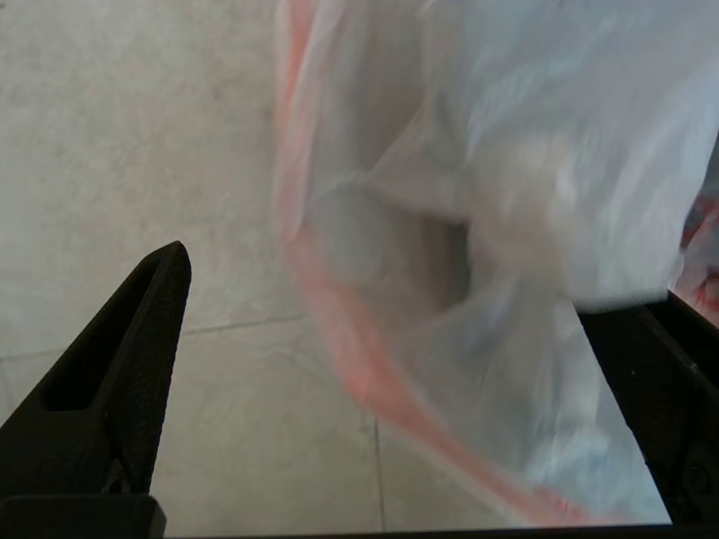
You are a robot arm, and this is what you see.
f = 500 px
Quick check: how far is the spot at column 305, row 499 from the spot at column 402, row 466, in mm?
101
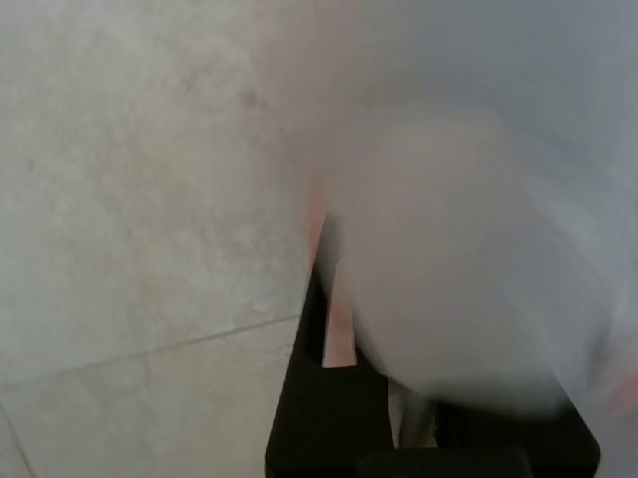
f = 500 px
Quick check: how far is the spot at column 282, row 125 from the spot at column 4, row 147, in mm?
186
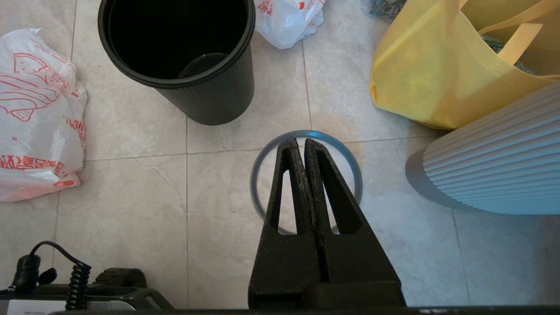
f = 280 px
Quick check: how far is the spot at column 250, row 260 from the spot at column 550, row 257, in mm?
670
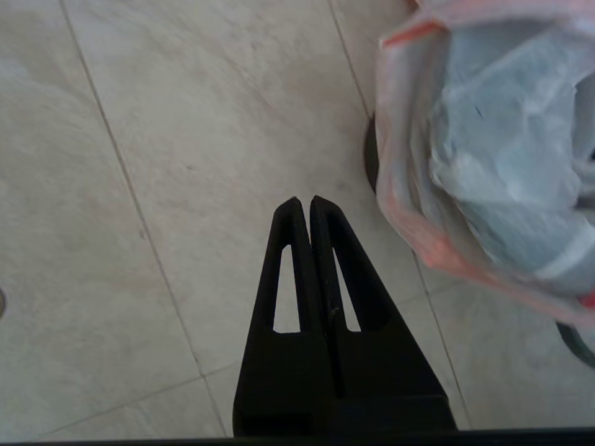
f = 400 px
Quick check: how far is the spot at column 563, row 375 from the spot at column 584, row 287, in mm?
412
